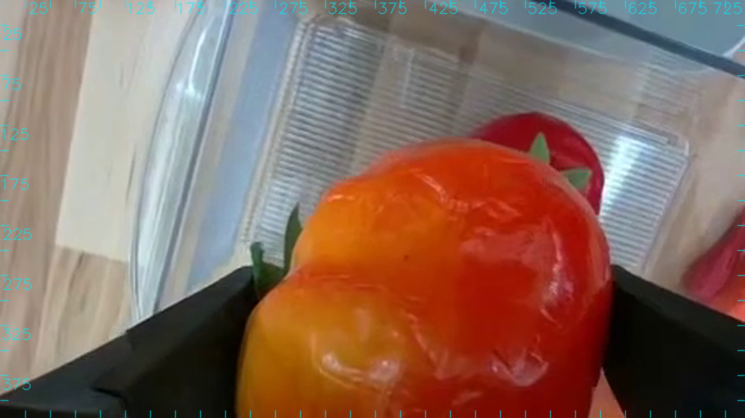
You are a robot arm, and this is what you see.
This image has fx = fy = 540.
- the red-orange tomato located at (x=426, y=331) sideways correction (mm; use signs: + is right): -3
